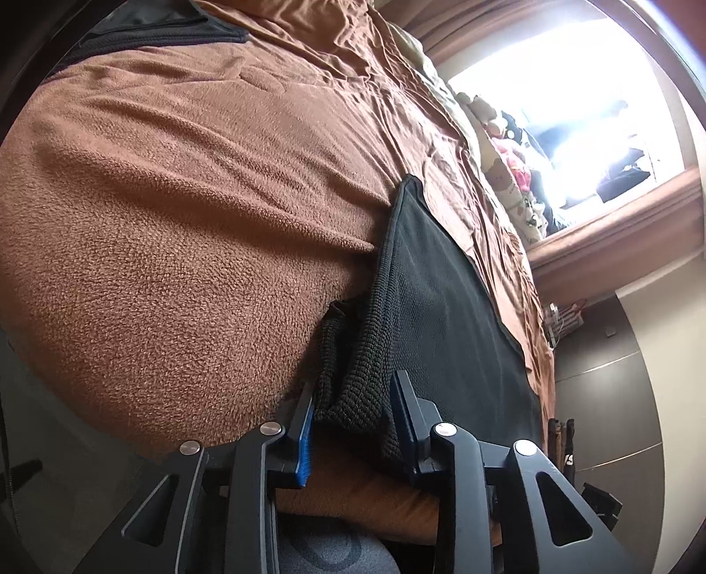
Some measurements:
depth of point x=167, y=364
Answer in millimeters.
79 millimeters
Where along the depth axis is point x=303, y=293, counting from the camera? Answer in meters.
0.140 meters
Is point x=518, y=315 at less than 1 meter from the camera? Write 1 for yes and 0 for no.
1
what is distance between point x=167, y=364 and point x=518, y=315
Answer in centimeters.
81.3 centimeters
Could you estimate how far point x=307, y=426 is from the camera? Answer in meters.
0.083 meters
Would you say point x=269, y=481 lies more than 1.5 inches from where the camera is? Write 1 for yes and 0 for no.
1
